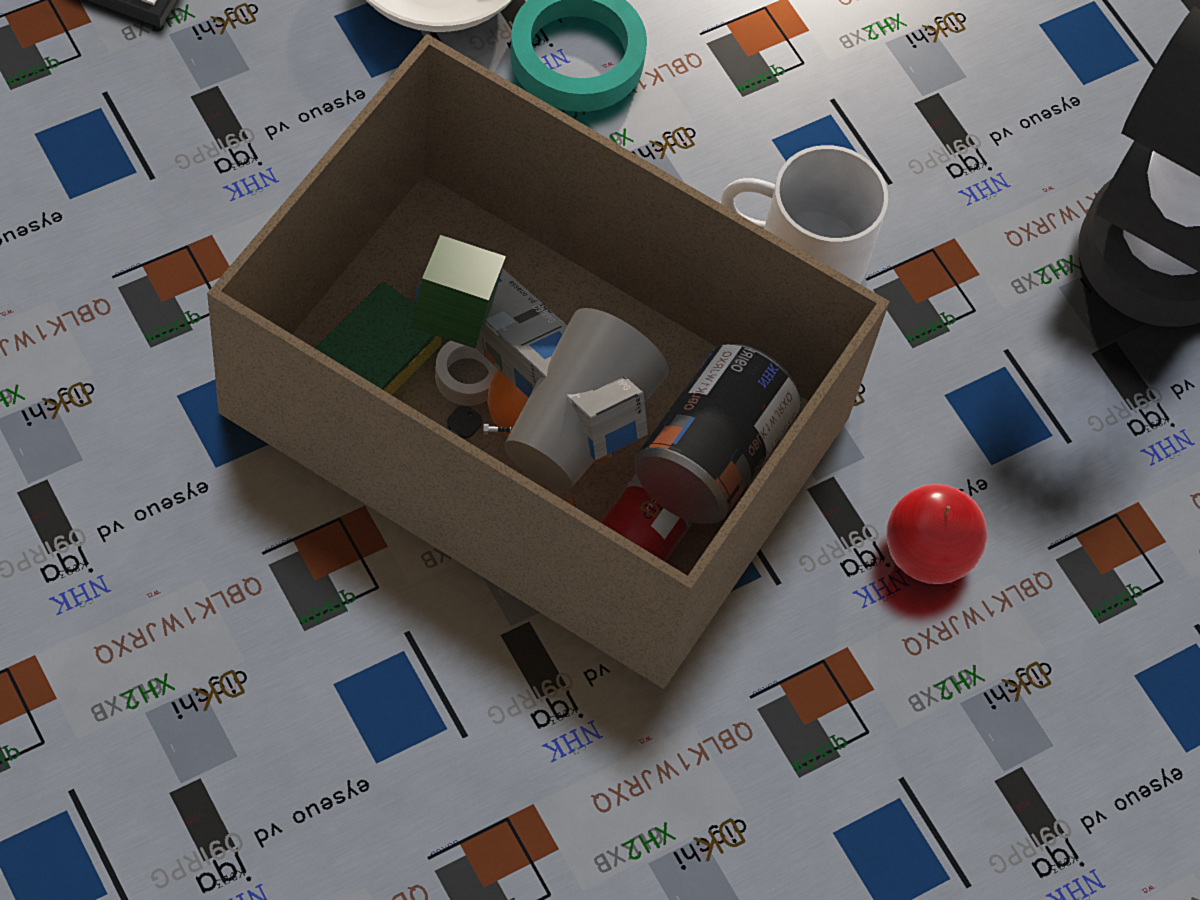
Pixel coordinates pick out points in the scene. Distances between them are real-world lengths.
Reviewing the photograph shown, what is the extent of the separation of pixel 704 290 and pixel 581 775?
1.198 feet

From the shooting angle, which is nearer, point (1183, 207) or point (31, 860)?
point (31, 860)

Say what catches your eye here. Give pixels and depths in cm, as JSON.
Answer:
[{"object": "cup", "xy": [577, 370], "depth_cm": 179.9}, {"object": "key", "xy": [464, 422], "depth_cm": 193.3}]

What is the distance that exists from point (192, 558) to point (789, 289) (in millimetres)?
459

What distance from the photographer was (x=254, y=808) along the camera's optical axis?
1793 millimetres

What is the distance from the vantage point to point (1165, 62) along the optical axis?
175.4cm

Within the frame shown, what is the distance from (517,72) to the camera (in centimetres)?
207.6

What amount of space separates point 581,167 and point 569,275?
12.7 centimetres

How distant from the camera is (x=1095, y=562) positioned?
1929 millimetres

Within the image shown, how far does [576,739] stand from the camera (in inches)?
72.21

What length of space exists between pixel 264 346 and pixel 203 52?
1.234 ft

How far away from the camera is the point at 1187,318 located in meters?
2.012

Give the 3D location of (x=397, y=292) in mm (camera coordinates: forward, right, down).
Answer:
(1949, -148, -115)

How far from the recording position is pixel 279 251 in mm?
1838

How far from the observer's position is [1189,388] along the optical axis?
2003 millimetres

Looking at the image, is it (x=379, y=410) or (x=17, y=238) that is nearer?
(x=379, y=410)

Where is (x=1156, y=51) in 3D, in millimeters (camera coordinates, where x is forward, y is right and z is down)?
(2145, 447, -320)
